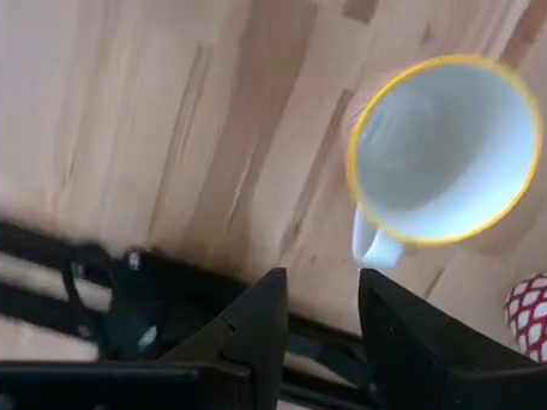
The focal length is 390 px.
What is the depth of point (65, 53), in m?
0.251
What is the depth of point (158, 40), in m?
0.249
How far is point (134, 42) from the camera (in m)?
0.249
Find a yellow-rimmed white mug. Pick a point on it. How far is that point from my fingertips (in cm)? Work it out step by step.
Where the fingertips would meet: at (328, 287), depth ≈ 11.0 cm
Yellow-rimmed white mug: at (443, 133), depth ≈ 27.1 cm
Forward = object depth - fingertip depth = 27.1 - 11.0 = 16.1 cm
Right of the fingertips ≈ 9.5 cm
Down from the fingertips ≈ -7.9 cm
Distance = √(forward² + right² + down²) = √(16.1² + 9.5² + (-7.9)²) = 20.3 cm
